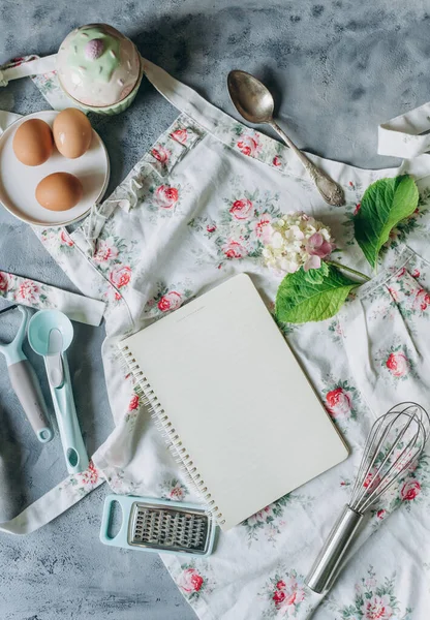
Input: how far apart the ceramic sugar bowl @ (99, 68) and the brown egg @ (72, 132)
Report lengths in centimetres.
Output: The straight-line distance between the ceramic sugar bowl @ (99, 68) and the brown egg @ (72, 132) is 6.9 centimeters.
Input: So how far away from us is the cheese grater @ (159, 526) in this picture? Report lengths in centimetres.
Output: Looking through the camera, the cheese grater @ (159, 526) is about 96.9 centimeters away.
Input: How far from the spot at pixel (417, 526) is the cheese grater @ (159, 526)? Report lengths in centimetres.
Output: Between the cheese grater @ (159, 526) and the spot at pixel (417, 526), the distance is 26.3 centimeters.
